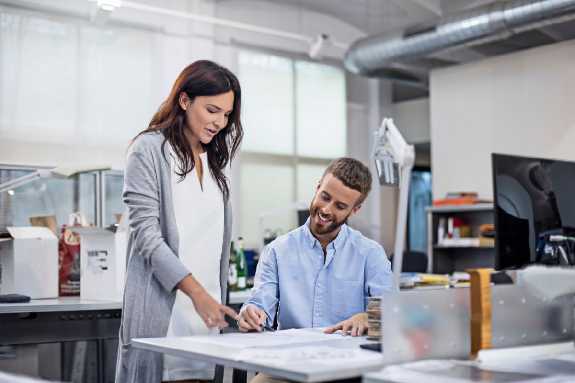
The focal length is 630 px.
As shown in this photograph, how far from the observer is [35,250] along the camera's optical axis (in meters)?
3.01

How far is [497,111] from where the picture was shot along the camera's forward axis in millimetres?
5984

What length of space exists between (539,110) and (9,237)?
4569 mm

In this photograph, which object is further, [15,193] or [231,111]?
[15,193]

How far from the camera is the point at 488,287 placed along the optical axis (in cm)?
138

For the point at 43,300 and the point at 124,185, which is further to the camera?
the point at 43,300

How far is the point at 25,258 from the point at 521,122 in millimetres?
4499

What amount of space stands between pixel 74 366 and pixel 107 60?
120 inches

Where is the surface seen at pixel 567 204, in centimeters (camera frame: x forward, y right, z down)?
(200, 89, 4)

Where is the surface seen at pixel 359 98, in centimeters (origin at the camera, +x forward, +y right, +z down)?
(779, 89, -115)

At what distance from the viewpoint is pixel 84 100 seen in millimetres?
5664

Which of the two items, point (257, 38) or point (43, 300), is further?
point (257, 38)

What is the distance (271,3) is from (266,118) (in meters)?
1.25

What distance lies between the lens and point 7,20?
17.4ft

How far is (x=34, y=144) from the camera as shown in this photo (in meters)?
5.41

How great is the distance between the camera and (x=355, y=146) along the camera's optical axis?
25.0 ft

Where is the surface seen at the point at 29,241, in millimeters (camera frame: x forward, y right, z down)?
(2994, -1231, 239)

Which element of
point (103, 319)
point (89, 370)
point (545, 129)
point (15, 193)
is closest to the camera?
point (103, 319)

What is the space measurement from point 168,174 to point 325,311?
2.11 ft

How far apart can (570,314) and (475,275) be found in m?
0.39

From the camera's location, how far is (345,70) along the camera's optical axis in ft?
24.9

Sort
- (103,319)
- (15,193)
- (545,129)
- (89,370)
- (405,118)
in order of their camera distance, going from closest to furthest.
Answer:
(103,319)
(89,370)
(15,193)
(545,129)
(405,118)

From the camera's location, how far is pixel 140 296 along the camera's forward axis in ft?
5.34
